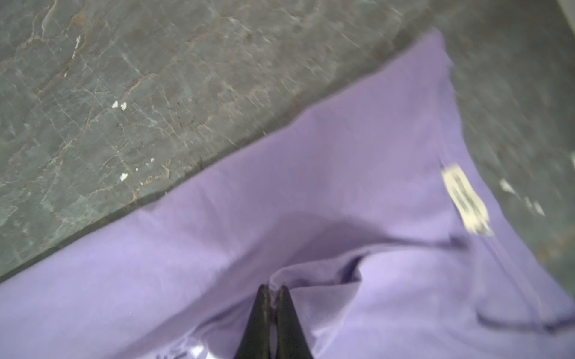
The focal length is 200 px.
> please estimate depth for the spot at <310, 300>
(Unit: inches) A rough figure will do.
~5 in
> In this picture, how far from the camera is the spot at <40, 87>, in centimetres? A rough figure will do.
~16 cm
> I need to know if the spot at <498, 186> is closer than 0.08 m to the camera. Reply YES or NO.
NO
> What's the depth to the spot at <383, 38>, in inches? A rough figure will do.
~6 in
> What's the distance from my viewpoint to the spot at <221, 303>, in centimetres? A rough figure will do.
~14 cm
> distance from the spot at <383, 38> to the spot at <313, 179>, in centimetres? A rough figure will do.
~11 cm
